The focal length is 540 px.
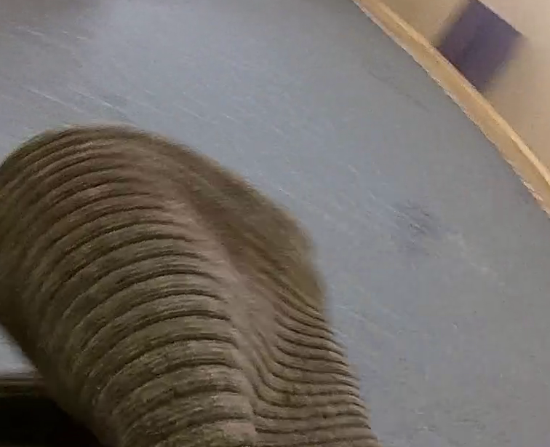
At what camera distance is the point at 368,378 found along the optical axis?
0.46 m

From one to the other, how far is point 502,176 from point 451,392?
2.236 ft

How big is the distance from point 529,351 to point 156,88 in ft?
1.85

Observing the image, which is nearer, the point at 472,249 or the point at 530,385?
the point at 530,385

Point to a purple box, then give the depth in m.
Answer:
(481,34), 1.502 m

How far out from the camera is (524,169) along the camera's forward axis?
1.11 metres

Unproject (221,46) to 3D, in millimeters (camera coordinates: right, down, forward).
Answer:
(-77, -281, 829)

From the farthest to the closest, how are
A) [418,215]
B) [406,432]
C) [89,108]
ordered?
1. [418,215]
2. [89,108]
3. [406,432]

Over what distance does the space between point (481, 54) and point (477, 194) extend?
0.84 metres

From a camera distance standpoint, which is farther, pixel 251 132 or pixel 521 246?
pixel 521 246

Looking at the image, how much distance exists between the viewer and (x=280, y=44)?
3.145 feet

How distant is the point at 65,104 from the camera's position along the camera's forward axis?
541 mm

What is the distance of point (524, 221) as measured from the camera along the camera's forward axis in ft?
3.10

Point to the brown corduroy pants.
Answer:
(162, 304)

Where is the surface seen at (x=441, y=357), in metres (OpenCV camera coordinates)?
(0.171, 0.130, 0.528)

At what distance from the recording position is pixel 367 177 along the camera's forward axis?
727 millimetres

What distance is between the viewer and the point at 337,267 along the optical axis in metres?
0.55

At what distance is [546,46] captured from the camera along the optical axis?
1.49m

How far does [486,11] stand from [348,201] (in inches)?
45.82
